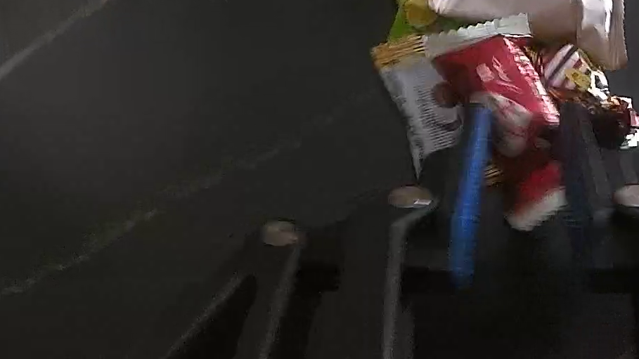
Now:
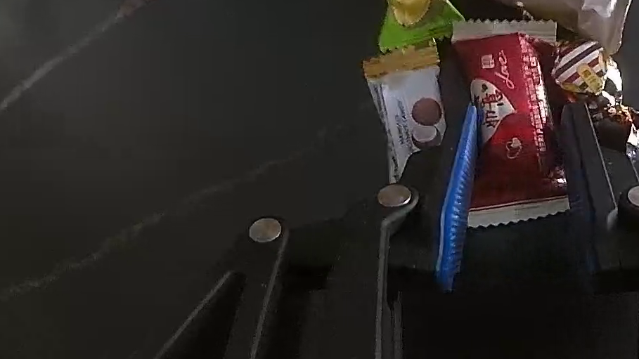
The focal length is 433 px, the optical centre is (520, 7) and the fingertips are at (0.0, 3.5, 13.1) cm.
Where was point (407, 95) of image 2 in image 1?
[424, 81]
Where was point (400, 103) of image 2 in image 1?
[418, 89]
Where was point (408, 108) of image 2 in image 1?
[427, 93]
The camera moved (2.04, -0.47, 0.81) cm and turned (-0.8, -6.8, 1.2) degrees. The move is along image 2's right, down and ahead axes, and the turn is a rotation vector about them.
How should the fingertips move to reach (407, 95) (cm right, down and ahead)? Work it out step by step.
Same point in image 1: (424, 81)
Lens distortion: small
With the camera's turn undone = (424, 81) rotated by (0.8, 6.8, -1.2) degrees = (478, 75)
Parallax in x = 478 - 407 = 71 px
Pixels from centre = 478 - 520 = -42 px
Depth = (focal length · move right - pixels from centre · move ahead) / parallax = (433 · 2.04 - (-42) · 0.81) / 71 = (883.32 - (-34.02)) / 71 = 917.34 / 71 = 12.9 cm
Right of the camera ≈ -3.5 cm
Down from the camera ≈ 2.7 cm
From the fingertips = (right, down, depth) - fingertips = (-3.5, 2.7, 12.9) - (0.0, 3.5, 13.1) = (-3.5, -0.8, -0.2) cm
Between the fingers? maybe
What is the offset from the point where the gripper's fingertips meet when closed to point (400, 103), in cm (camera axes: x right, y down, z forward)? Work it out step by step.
Same point in image 1: (418, 89)
Lens distortion: small
With the camera's turn undone = (418, 89) rotated by (0.8, 6.8, -1.2) degrees = (473, 83)
Parallax in x = 473 - 400 = 73 px
Pixels from centre = 473 - 520 = -47 px
Depth = (focal length · move right - pixels from centre · move ahead) / parallax = (433 · 2.04 - (-47) · 0.81) / 73 = (883.32 - (-38.07)) / 73 = 921.39 / 73 = 12.6 cm
Right of the camera ≈ -3.7 cm
Down from the camera ≈ 2.9 cm
From the fingertips = (right, down, depth) - fingertips = (-3.7, 2.9, 12.6) - (0.0, 3.5, 13.1) = (-3.7, -0.6, -0.5) cm
Between the fingers? maybe
